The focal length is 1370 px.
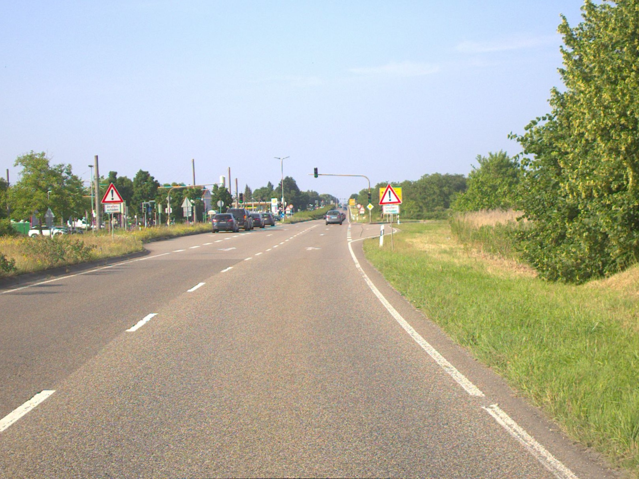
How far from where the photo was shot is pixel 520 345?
532 inches

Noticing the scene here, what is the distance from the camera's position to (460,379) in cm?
1239

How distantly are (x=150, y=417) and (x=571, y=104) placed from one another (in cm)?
1935

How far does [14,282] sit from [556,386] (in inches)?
749

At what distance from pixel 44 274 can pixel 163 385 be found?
19.9m

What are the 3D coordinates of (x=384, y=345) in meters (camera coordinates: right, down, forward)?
(0.74, 1.19, 15.51)

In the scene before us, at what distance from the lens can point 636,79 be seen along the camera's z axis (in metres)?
26.7

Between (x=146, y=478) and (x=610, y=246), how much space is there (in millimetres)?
19404

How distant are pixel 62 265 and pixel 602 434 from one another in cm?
2630

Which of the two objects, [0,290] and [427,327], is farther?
[0,290]

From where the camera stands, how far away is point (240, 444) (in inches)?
348

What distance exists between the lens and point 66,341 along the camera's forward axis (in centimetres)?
1568

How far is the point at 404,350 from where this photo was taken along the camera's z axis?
49.0 ft

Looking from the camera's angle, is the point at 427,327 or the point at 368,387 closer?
the point at 368,387

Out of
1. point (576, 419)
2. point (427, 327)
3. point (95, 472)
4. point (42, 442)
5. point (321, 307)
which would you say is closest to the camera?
point (95, 472)

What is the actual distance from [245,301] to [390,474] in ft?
48.9

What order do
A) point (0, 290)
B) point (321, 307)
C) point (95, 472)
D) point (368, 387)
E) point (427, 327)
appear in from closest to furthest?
1. point (95, 472)
2. point (368, 387)
3. point (427, 327)
4. point (321, 307)
5. point (0, 290)

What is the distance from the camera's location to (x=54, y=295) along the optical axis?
79.4ft

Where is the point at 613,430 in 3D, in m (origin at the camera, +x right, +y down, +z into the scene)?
(1.92, 1.24, 8.96)

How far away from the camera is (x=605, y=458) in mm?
8585

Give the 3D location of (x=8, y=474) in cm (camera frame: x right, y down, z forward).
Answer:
(-179, 134, 782)

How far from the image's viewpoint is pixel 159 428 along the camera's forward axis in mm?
9536

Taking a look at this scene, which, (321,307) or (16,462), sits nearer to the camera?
(16,462)
